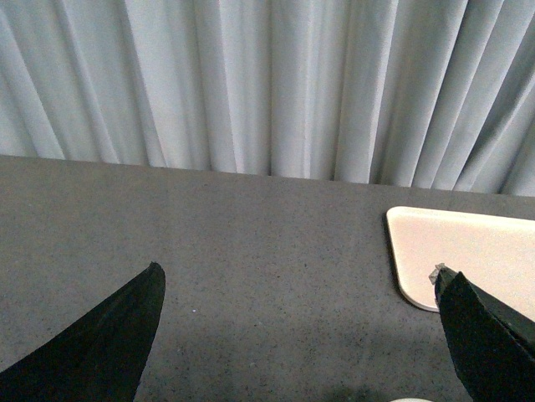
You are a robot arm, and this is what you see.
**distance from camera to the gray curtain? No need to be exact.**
Looking through the camera, the gray curtain is about 55 cm away.

